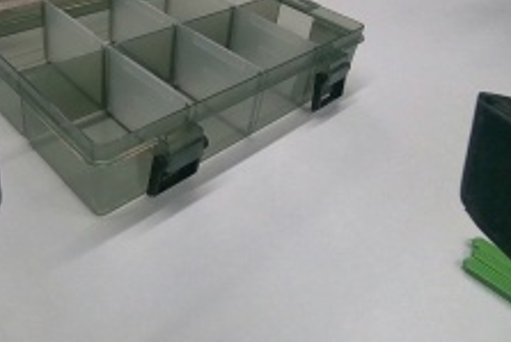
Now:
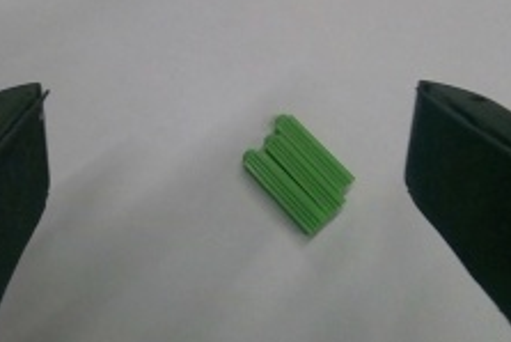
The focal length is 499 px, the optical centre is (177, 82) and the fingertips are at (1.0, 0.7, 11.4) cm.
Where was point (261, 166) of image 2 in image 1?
[478, 268]
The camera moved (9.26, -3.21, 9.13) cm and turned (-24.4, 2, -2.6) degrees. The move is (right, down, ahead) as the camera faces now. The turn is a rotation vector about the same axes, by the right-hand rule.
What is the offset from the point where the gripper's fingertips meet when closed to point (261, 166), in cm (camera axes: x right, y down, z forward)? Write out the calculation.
Same point in image 1: (478, 268)
Lens distortion: small
With the camera's turn undone = (478, 268) rotated by (24.4, -2, 2.6) degrees = (433, 58)
Parallax in x = 433 - 261 = 172 px
Pixels from centre = 433 - 177 = 256 px
Depth = (focal length × move right - pixels from centre × move ahead) / parallax = (499 × 9.26 - 256 × 9.13) / 172 = (4620.74 - 2337.28) / 172 = 2283.46 / 172 = 13.3 cm
Right of the camera = (x - centre x) × depth / focal length = (261 - 177) × 13.3 / 499 = 2.2 cm
Down from the camera = (y - centre y) × depth / focal length = (166 - 82) × 13.3 / 499 = 2.2 cm
From the fingertips = (right, down, depth) - fingertips = (2.2, 2.2, 13.3) - (1.0, 0.7, 11.4) = (1.2, 1.5, 1.9) cm
Between the fingers? no
